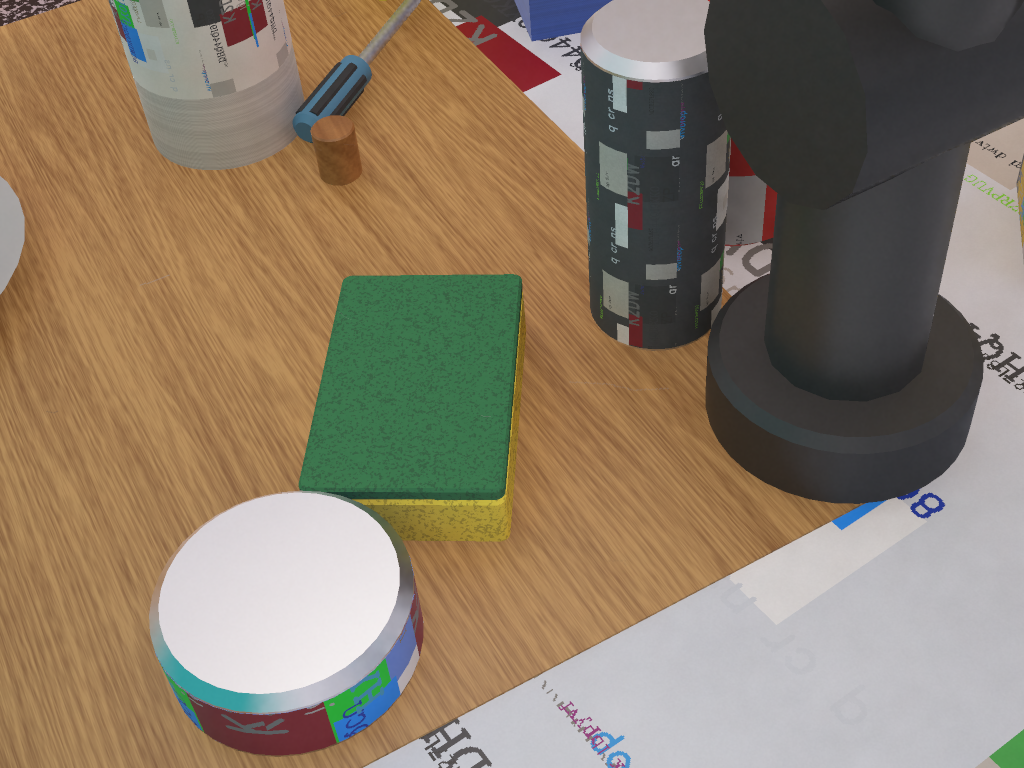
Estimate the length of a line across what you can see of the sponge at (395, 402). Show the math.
Actual span ≈ 7.4 cm
Opposite edges: (318, 396), (519, 412)
Span in pixels = sqrt((519 - 318)^2 + (412 - 396)^2) = 202 px
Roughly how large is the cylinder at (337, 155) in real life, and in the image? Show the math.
Actual span ≈ 3.1 cm
Opposite edges: (329, 116), (343, 184)
Span in pixels = sqrt((343 - 329)^2 + (184 - 116)^2) = 69 px
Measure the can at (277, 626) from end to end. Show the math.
Actual span ≈ 8.3 cm
Opposite edges: (156, 655), (417, 593)
Span in pixels = sqrt((417 - 156)^2 + (655 - 593)^2) = 268 px
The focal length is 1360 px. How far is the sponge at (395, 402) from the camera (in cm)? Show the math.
Distance = focal length * actual span / span in pixels = 1360 * 7.4 / 202 = 49.8 cm
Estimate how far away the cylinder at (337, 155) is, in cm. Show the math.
Distance = focal length * actual span / span in pixels = 1360 * 3.1 / 69 = 61.1 cm
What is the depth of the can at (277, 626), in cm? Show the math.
Distance = focal length * actual span / span in pixels = 1360 * 8.3 / 268 = 42.1 cm
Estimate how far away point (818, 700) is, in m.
0.433
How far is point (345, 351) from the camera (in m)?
0.511
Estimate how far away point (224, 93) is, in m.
0.616
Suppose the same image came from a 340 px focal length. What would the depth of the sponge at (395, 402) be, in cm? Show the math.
Distance = focal length * actual span / span in pixels = 340 * 7.4 / 202 = 12.5 cm
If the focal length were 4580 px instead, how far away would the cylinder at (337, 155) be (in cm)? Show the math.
Distance = focal length * actual span / span in pixels = 4580 * 3.1 / 69 = 205.8 cm
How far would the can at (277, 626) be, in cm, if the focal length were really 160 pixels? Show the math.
Distance = focal length * actual span / span in pixels = 160 * 8.3 / 268 = 5.0 cm
